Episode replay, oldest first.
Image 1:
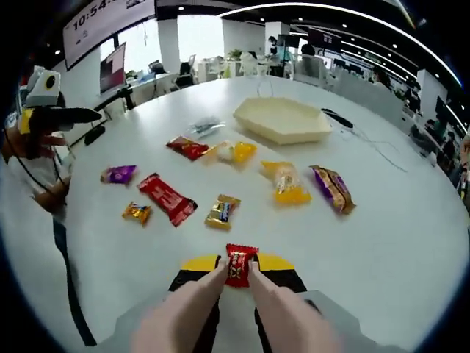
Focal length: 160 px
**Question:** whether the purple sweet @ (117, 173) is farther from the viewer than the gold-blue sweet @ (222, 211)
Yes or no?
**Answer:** Yes

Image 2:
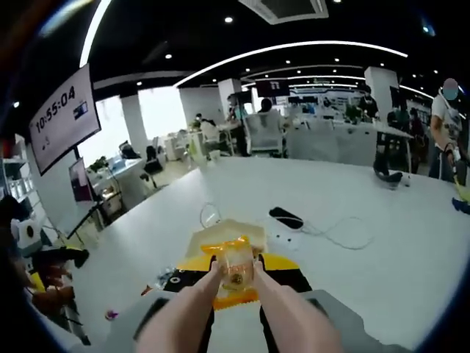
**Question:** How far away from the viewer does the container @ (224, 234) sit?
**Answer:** Roughly 417 millimetres

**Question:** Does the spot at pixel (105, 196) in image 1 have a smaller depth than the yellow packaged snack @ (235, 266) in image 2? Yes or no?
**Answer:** No

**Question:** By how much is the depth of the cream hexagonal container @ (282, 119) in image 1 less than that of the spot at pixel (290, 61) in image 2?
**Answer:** 3426 millimetres

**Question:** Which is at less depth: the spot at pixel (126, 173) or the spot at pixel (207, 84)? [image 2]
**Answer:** The spot at pixel (126, 173)

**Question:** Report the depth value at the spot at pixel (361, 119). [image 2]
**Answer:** Roughly 1972 millimetres

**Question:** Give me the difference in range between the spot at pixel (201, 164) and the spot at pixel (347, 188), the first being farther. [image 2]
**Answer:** Roughly 431 millimetres

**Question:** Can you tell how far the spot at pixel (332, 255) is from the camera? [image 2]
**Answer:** Roughly 286 millimetres

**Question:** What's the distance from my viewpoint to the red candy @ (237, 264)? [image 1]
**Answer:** Roughly 117 millimetres

